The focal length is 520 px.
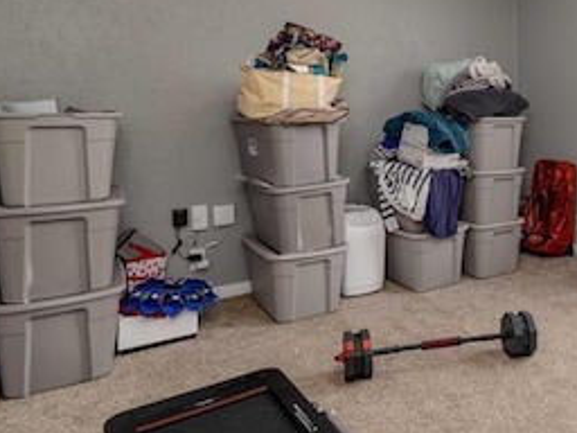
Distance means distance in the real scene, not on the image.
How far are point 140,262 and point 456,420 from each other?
1.71 metres

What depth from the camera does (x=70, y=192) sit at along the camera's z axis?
8.10 ft

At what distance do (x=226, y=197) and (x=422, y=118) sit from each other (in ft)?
4.21

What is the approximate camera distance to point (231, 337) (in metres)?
2.89

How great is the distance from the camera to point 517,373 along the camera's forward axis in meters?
2.11

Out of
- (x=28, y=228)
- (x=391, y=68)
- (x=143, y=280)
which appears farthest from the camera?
(x=391, y=68)

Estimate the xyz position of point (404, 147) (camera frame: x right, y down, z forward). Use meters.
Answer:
(0.78, -0.45, 3.37)

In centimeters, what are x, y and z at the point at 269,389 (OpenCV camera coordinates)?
(-2, 59, 211)

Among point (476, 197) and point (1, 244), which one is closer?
point (1, 244)

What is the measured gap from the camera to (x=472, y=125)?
126 inches

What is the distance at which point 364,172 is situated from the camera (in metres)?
3.72

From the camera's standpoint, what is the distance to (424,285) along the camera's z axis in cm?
323

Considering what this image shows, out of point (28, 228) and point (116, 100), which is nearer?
point (28, 228)

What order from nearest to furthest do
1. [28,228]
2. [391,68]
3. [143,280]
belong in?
[28,228]
[143,280]
[391,68]

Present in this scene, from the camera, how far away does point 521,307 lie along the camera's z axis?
9.11 feet

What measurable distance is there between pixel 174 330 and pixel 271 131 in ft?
3.42

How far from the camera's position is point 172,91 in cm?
322

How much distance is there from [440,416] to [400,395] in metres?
0.21

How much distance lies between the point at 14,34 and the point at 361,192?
211 centimetres

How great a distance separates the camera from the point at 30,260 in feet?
8.07

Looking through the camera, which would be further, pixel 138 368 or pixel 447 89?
pixel 447 89

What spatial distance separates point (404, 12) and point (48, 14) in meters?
2.09

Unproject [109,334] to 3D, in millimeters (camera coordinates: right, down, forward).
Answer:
(-652, 447, 2608)
